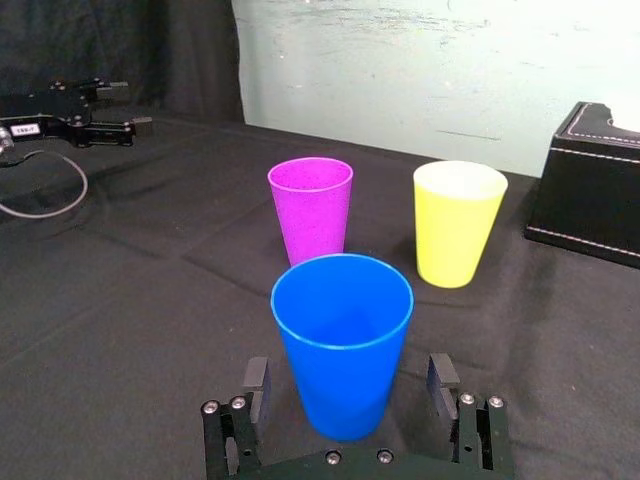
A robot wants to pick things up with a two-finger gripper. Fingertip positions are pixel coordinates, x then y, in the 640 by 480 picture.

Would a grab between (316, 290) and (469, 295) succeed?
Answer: No

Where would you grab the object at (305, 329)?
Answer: [[255, 341], [429, 340]]

